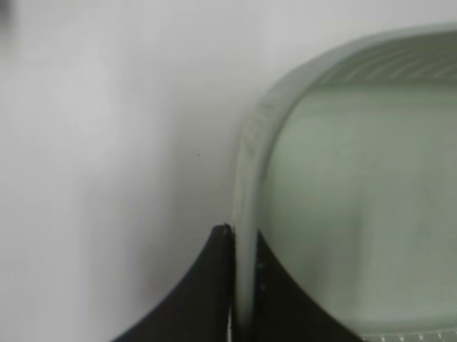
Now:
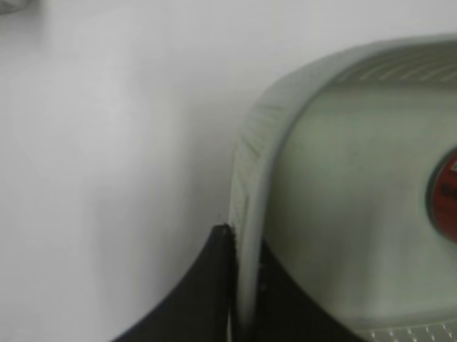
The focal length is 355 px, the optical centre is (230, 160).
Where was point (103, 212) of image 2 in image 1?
[68, 215]
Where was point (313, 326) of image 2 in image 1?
on the gripper
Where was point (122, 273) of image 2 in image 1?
[87, 273]
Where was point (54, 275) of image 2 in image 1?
[19, 275]
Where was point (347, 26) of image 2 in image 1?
[301, 46]
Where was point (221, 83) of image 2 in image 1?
[184, 95]
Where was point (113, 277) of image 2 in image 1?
[77, 277]
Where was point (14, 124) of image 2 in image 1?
out of view
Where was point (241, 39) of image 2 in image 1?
[203, 55]
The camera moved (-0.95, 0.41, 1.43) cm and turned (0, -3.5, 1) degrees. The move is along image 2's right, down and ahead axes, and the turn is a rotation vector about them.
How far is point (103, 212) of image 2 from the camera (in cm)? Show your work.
Same point in image 1: (68, 215)
Lens distortion: small
Corrected for the turn = (68, 215) rotated by (0, 3.5, -1) degrees = (94, 216)
Disparity in x = 94 - 103 = -9 px, too small to triangulate
Depth by eye: about 19.1 cm
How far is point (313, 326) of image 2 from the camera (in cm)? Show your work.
Same point in image 1: it moves with the camera, so can't triangulate
Depth by eye: about 6.6 cm
